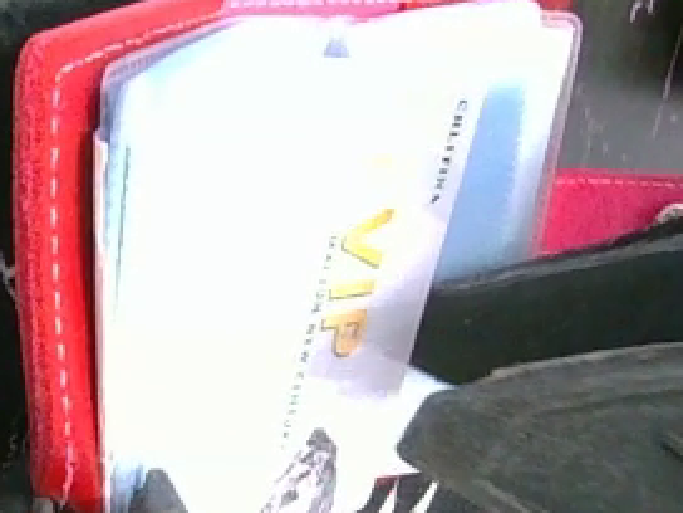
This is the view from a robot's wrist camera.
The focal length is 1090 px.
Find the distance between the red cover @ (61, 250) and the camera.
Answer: Maybe 4.8 inches.
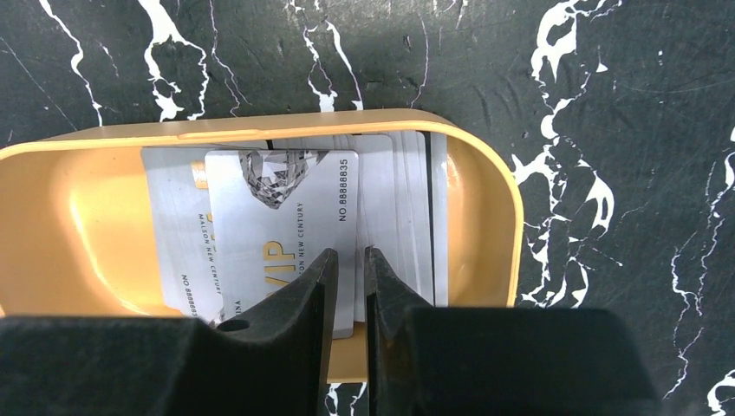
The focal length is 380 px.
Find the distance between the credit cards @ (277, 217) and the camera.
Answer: Maybe 5.7 inches.
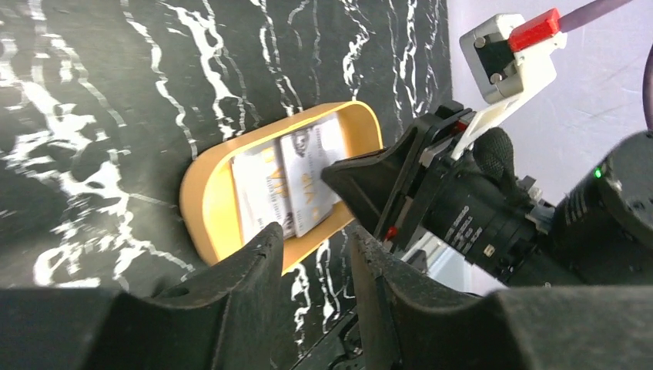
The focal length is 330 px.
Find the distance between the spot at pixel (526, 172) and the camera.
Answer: Maybe 20.8 inches.
